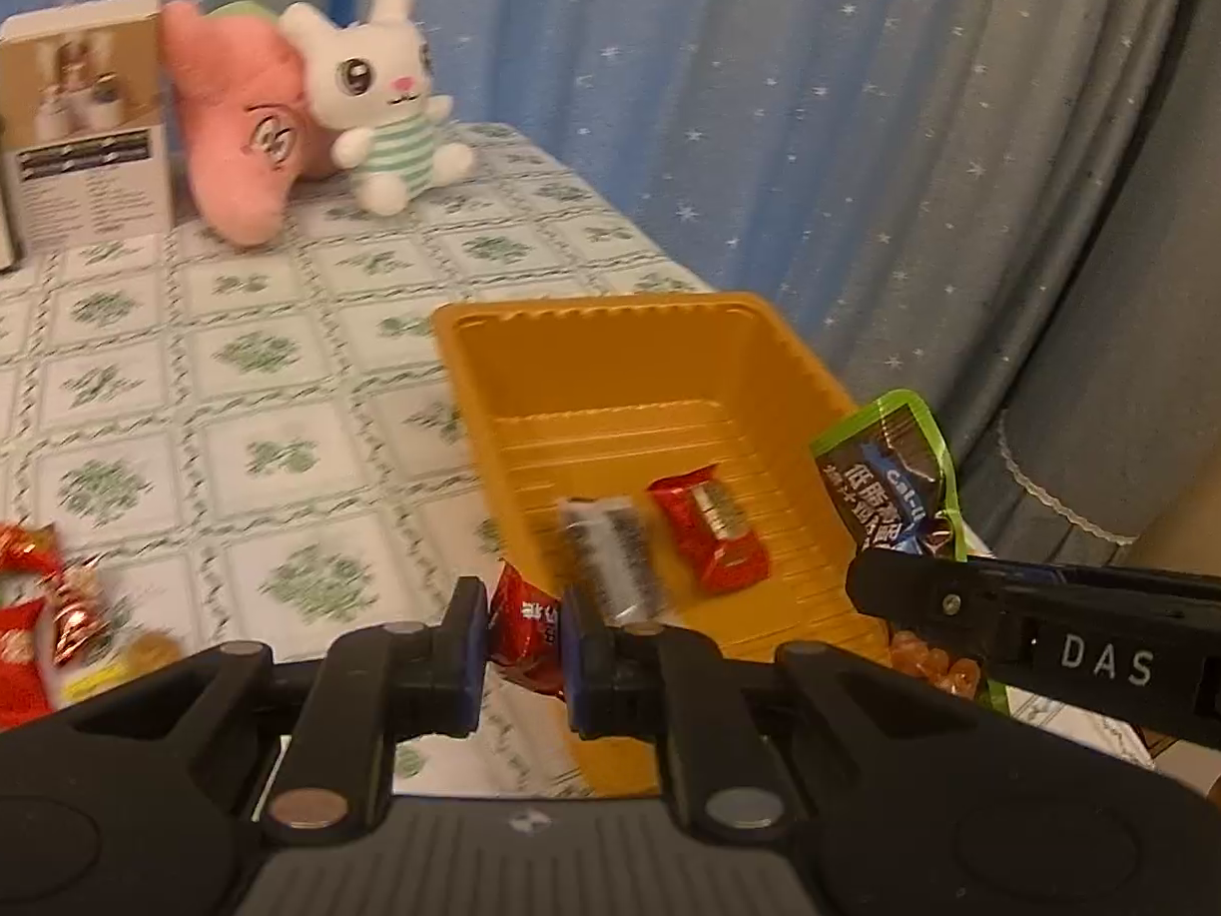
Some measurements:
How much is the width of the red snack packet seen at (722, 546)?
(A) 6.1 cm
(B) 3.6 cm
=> B
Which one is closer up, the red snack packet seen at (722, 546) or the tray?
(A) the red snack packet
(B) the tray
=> A
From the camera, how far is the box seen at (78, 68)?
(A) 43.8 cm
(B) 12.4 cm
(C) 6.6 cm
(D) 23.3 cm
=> A
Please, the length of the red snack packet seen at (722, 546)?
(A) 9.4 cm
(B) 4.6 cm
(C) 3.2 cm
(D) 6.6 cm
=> D
